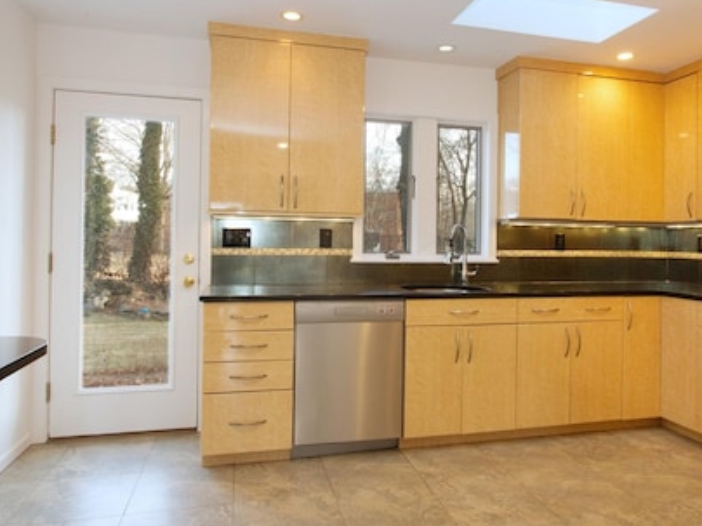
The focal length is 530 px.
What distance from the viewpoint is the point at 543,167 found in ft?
11.7

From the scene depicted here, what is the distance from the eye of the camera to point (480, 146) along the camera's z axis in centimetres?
388

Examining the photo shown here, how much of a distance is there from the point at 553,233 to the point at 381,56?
181cm

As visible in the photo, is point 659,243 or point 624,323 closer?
point 624,323

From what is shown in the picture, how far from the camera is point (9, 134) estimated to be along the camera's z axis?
2.93 metres

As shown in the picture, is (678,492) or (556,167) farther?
(556,167)

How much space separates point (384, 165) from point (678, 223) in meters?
2.14

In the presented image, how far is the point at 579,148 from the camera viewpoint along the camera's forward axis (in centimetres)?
360

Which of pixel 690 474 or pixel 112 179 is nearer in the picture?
pixel 690 474

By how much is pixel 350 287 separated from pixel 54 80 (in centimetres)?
217

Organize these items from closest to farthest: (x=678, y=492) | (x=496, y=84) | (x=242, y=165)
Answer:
(x=678, y=492), (x=242, y=165), (x=496, y=84)

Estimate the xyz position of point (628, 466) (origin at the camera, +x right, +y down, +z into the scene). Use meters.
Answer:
(1.54, 1.12, 2.90)

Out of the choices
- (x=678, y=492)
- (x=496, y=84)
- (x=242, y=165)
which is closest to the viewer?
(x=678, y=492)

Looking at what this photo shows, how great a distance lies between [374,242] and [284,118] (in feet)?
3.48

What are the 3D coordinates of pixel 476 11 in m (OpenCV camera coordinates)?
(0.73, -1.45, 2.94)

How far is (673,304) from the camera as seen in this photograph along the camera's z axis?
3339mm

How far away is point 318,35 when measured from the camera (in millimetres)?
3224

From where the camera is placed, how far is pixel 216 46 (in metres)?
3.13

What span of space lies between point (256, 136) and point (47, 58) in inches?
52.5

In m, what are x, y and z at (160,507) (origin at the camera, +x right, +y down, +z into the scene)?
(-0.86, 1.11, 2.54)

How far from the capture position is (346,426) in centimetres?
308

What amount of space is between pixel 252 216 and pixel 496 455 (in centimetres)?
205

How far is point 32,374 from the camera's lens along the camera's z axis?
3.29 metres
